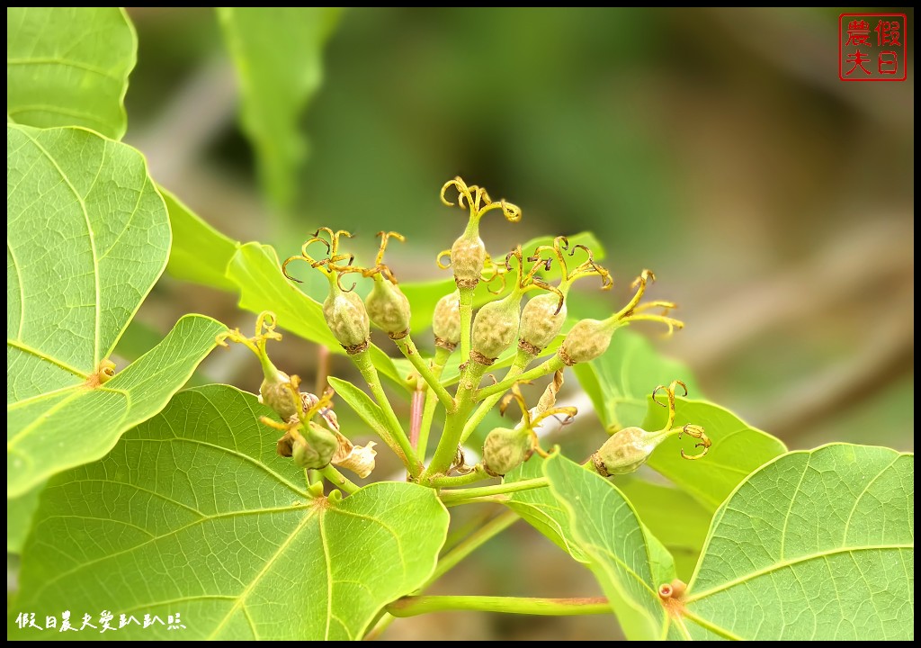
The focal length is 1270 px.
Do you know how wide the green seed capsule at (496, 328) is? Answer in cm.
0.7 centimetres
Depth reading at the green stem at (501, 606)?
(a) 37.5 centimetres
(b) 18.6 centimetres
b
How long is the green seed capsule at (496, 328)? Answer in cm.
1.2 centimetres
